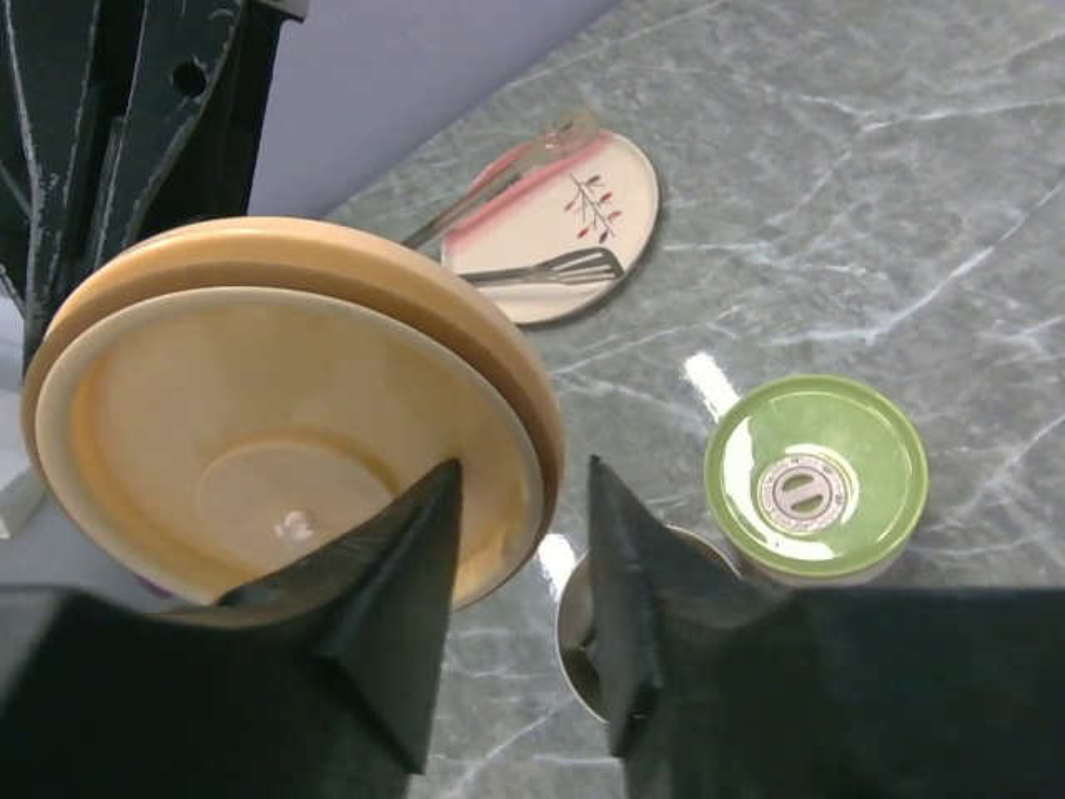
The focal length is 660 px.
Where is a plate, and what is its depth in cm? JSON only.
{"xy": [596, 198], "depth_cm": 58.2}
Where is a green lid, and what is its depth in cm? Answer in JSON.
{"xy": [816, 461], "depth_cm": 36.0}
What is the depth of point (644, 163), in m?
0.571
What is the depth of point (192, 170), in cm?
17.6
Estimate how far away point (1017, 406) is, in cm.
39.1
